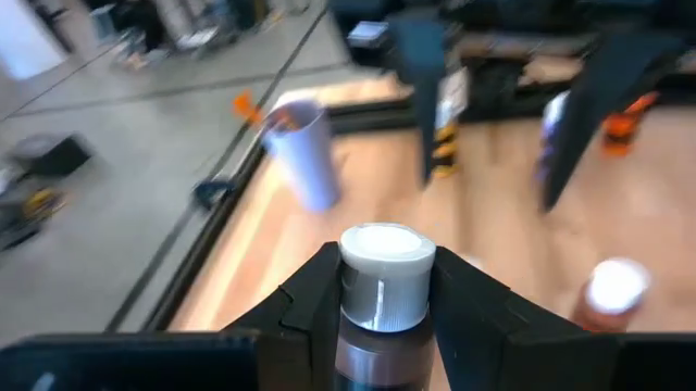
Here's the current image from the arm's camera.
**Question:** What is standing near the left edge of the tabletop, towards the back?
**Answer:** A pale lavender cup

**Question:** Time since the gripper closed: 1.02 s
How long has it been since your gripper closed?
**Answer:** It has been 1.02 s since my gripper closed.

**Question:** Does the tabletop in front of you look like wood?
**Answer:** Yes, it does

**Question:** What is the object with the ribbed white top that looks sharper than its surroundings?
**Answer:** It is a small bottle with a dark body and a white cap.

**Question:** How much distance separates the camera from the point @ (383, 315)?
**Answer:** ~9.0 cm

